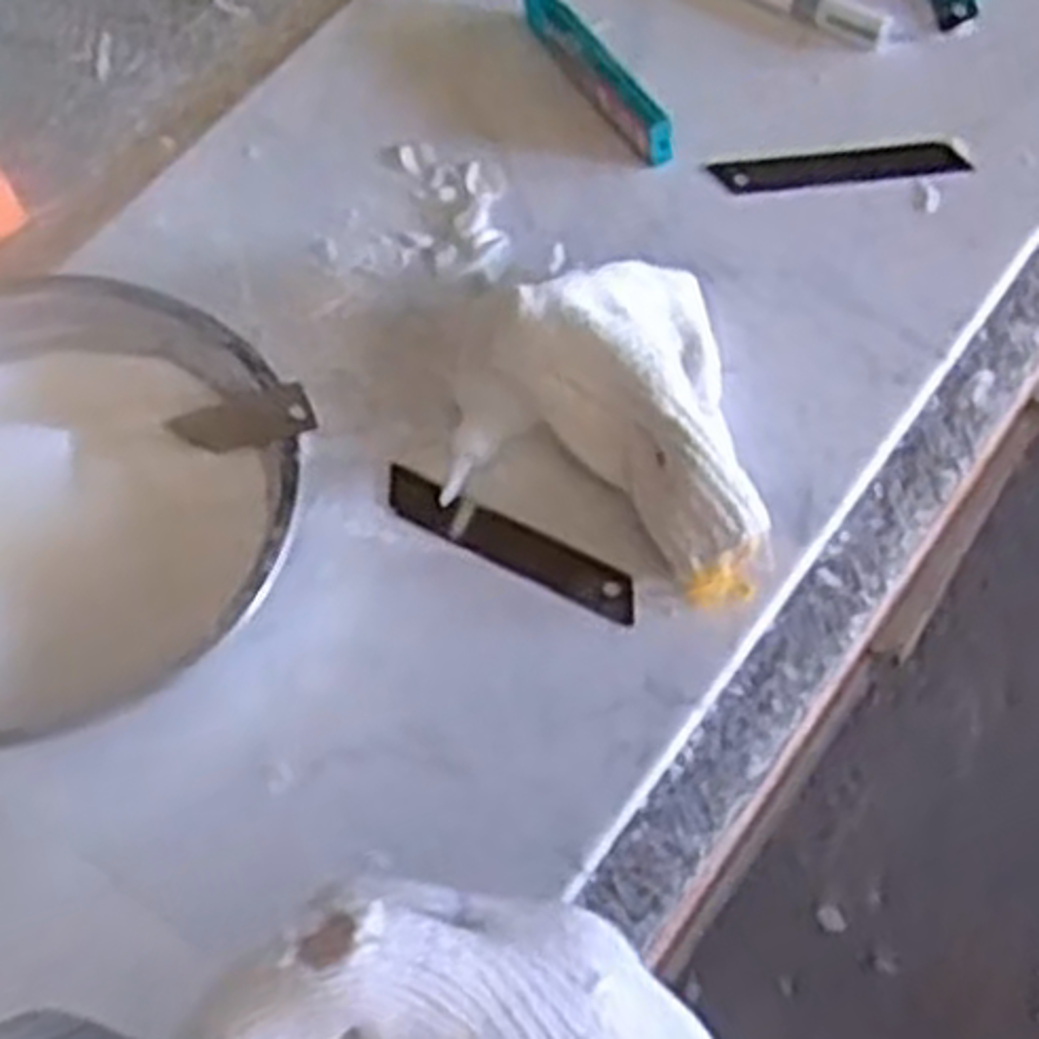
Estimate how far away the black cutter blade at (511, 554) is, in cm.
53.9
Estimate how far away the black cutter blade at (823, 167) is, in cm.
63.2
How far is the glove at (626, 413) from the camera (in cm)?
53.7
